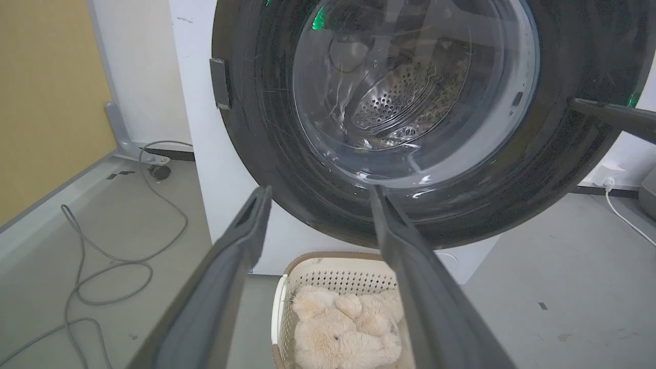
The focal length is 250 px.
Q: Which is nearer to the camera, would you say: point column 455, row 113 or point column 373, row 42?
A: point column 373, row 42
Q: What's the range from the camera to point column 201, row 215 in cm? Number only.
A: 78.0
Q: Tell me how far into the scene point column 312, row 80 sits, measured from the camera. [cm] Number only.
A: 38.2
Q: Can you estimate how far point column 455, row 113 is from point column 186, row 17 in cm? Number only.
A: 42.0
Q: Based on this photo, what's the distance between point column 159, row 62 and point column 373, row 42 in cm? Number only.
A: 80.5
